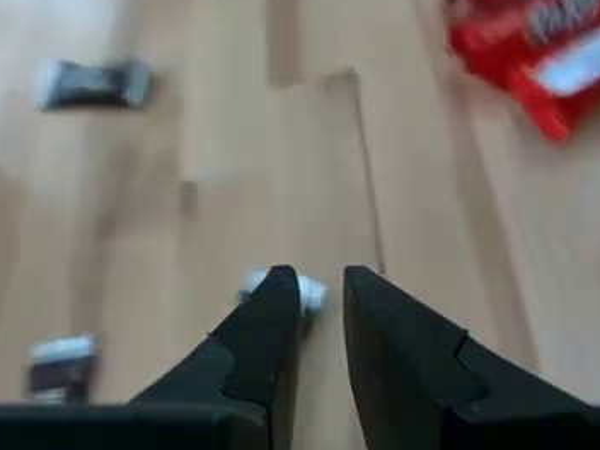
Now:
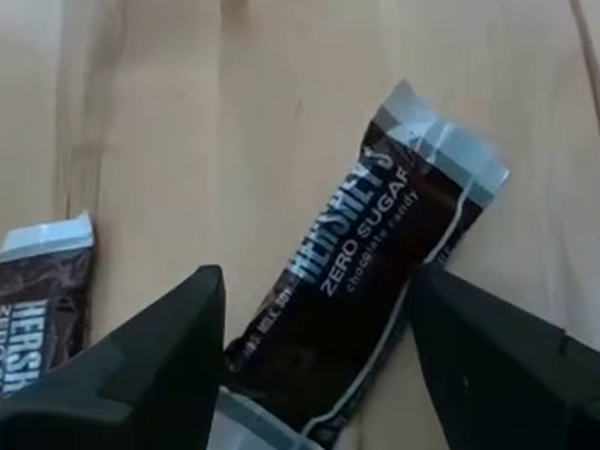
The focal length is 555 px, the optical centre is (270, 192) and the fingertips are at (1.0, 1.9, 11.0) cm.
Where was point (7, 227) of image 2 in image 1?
[35, 341]
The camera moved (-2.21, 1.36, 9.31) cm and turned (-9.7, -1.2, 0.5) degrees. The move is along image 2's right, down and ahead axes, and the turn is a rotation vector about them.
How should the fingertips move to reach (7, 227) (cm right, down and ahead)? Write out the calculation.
Match in image 1: (35, 341)
Lens distortion: small
Without the rotation = (35, 341) rotated by (9.7, 1.2, -0.5) degrees = (56, 245)
Shift in x = 56 − 7 = 49 px
Pixels from centre = 56 − 270 = -214 px
Depth = (focal length × move right − pixels from centre × move ahead) ÷ shift = (555 × (-2.21) − (-214) × 9.31) ÷ 49 = (-1226.55 − (-1992.34)) ÷ 49 = 765.79 ÷ 49 = 15.6 cm
Right of the camera = (x − centre x) × depth ÷ focal length = (7 − 270) × 15.6 ÷ 555 = -7.4 cm
Down from the camera = (y − centre y) × depth ÷ focal length = (227 − 192) × 15.6 ÷ 555 = 1.0 cm
From the fingertips = (right, down, depth) − fingertips = (-7.4, 1.0, 15.6) − (1.0, 1.9, 11.0) = (-8.4, -0.9, 4.6) cm
Between the fingers? no
